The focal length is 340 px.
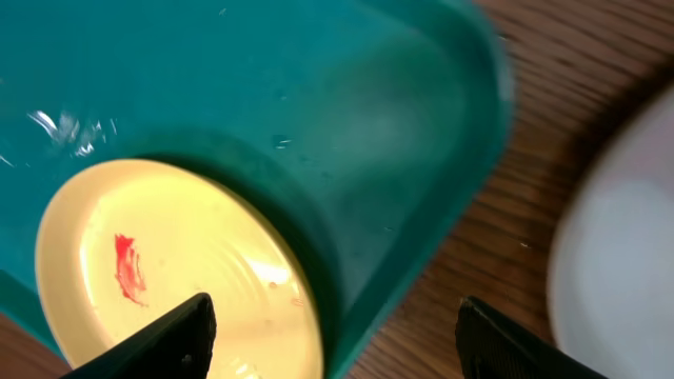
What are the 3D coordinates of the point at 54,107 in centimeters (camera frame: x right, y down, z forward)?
(-17.1, -4.9, 20.7)

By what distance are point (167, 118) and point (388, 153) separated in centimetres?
12.1

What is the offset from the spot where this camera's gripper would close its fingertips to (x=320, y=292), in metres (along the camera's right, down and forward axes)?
(-0.007, 0.020, 0.085)

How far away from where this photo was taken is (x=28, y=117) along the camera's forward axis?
0.215 metres

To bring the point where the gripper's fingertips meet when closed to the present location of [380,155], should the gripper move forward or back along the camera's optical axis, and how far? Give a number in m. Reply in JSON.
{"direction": "forward", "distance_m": 0.059}

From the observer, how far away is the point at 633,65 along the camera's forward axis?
123mm

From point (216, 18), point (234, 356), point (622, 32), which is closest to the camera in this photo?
point (622, 32)

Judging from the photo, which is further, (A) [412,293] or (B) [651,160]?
(A) [412,293]

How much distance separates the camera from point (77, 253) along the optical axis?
0.213 meters

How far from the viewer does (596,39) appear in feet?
0.409

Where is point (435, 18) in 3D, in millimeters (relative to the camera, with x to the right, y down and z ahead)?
(40, -66, 133)

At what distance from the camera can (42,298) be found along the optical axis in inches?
8.34

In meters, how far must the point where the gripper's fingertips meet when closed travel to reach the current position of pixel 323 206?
0.078

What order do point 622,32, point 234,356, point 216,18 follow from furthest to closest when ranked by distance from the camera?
1. point 234,356
2. point 216,18
3. point 622,32

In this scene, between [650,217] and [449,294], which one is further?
[449,294]

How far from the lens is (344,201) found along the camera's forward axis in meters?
0.165

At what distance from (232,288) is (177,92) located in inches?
4.33

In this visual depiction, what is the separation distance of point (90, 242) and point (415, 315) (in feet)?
0.656

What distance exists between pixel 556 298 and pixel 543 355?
0.328 feet

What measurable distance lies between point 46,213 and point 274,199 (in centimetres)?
13.6

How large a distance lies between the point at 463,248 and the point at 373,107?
7.6 cm

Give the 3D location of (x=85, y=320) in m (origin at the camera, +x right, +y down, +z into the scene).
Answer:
(-0.164, 0.088, 0.224)

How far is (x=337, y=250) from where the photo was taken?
0.563ft

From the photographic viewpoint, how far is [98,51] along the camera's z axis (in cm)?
18.8

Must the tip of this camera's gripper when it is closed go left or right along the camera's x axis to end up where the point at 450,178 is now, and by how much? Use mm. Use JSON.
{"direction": "right", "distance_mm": 50}

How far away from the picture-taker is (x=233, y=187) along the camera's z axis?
0.182 metres
